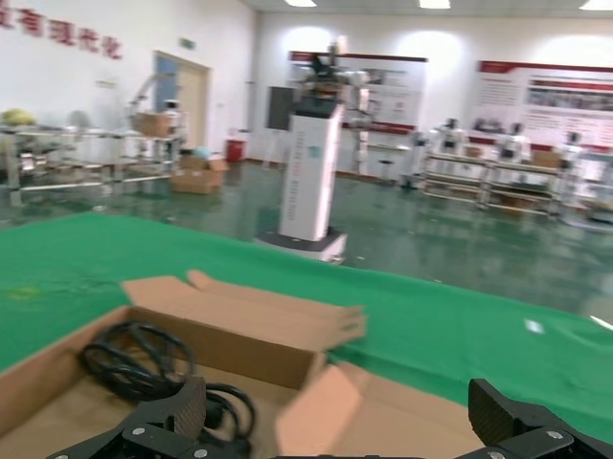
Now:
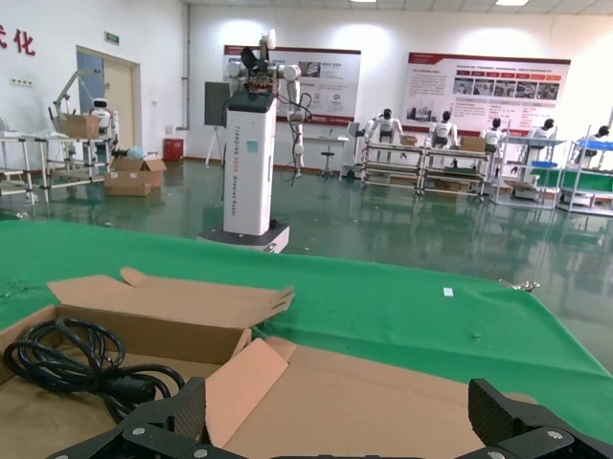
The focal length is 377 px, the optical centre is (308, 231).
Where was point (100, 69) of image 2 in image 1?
[174, 72]
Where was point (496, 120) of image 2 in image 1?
[573, 135]
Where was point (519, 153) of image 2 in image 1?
[598, 171]
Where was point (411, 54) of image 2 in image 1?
[482, 63]
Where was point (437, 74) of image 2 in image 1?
[509, 83]
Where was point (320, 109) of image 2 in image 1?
[381, 116]
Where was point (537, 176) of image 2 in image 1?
out of view
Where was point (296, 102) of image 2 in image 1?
[360, 109]
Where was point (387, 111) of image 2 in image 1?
[452, 121]
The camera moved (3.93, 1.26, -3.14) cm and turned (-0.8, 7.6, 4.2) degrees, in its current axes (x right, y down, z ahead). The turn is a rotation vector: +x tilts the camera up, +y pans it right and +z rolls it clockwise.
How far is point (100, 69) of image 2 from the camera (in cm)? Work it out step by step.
In image 1: (174, 72)
Lens distortion: small
Corrected for the turn = (174, 72) rotated by (0.8, -7.6, -4.2) degrees = (101, 69)
Disparity in x = 101 - 100 = 1 px, too small to triangulate
Depth by eye ≈ 548.1 cm
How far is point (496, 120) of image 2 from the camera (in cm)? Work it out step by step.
In image 1: (573, 135)
Lens distortion: small
Corrected for the turn = (573, 135) rotated by (0.8, -7.6, -4.2) degrees = (498, 121)
Disparity in x = 498 - 496 = 2 px, too small to triangulate
Depth by eye ≈ 602.5 cm
